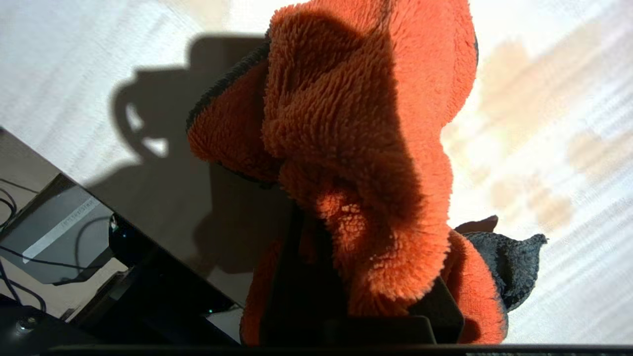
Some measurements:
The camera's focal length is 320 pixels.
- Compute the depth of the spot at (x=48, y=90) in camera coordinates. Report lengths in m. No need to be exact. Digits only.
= 0.11
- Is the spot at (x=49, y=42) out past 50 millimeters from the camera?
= yep
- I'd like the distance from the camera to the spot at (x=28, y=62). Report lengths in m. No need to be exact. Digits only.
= 0.11
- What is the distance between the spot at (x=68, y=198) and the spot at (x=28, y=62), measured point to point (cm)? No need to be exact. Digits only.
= 59
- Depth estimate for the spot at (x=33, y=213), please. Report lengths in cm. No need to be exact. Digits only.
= 57
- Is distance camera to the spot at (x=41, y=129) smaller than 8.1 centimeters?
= nope
